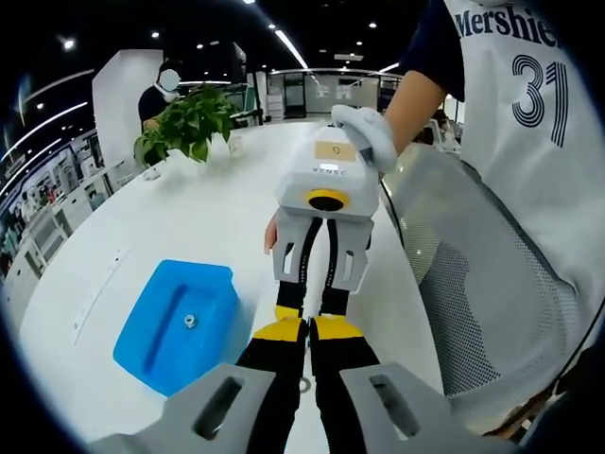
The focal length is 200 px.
what is distance of the leafy plant at column 189, row 124 to the camera
Give it in millimeters. Format: JSON

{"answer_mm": 461}

Relative to the spot at pixel column 300, row 212, how far back does the spot at pixel column 474, row 195 sit? Give it in millimeters. Format: JSON

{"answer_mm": 54}

Distance from the spot at pixel column 466, row 242 to the leafy plant at column 189, row 124? Give it in millimeters. Format: JSON

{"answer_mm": 714}

Does the camera see the spot at pixel column 471, row 165 at a greater distance than the spot at pixel column 175, row 114? Format: JSON

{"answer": false}

How far apart, point to point, are the spot at pixel column 365, row 94 and the spot at pixel column 175, row 114? Give it in millimeters. Format: JSON

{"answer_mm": 6541}

For this image, determine the depth of the spot at pixel column 365, row 94. Give it in millimeters. Format: JSON

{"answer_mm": 5157}

